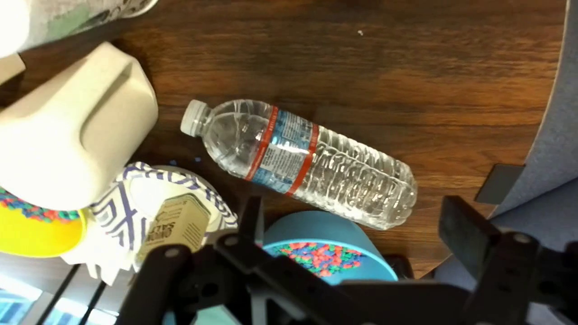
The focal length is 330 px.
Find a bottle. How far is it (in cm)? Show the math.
Position in the image: (293, 156)
Edges: (286, 194), (313, 123)
Span in pixels = √((313 − 286)² + (194 − 123)²) = 76 px
Actual span ≈ 5.3 cm
Distance from the camera = focal length × actual span ÷ span in pixels = 330 × 5.3 ÷ 76 = 23.0 cm
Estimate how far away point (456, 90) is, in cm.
25.8
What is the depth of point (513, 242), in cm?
11.5
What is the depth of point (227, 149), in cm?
22.0
